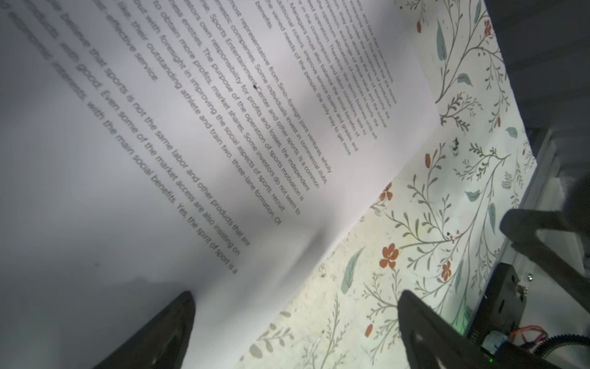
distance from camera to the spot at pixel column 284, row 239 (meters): 0.118
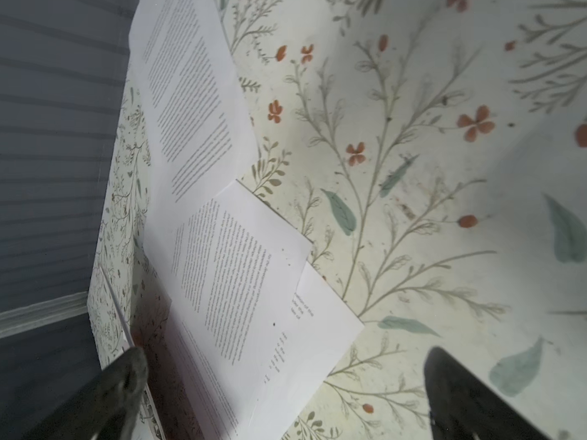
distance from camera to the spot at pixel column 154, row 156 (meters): 0.383
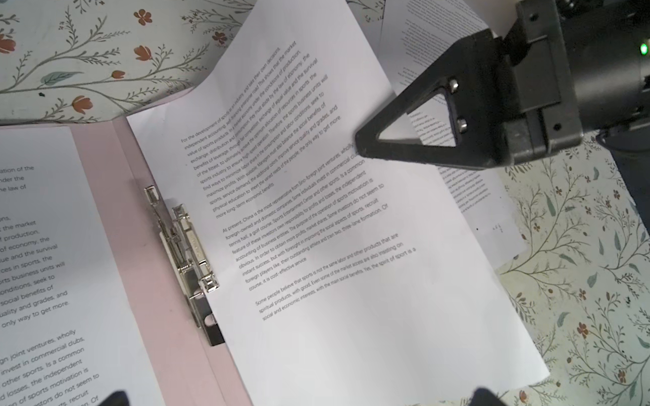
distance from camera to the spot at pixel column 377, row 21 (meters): 0.474
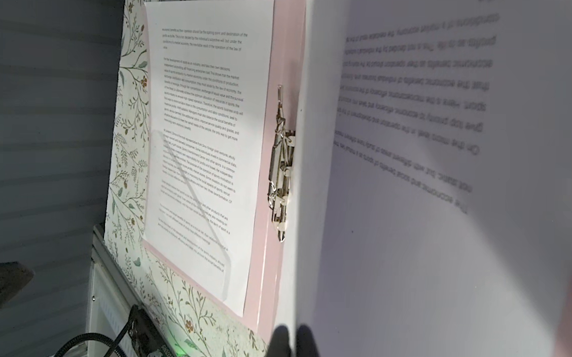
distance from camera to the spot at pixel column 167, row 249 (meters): 0.471
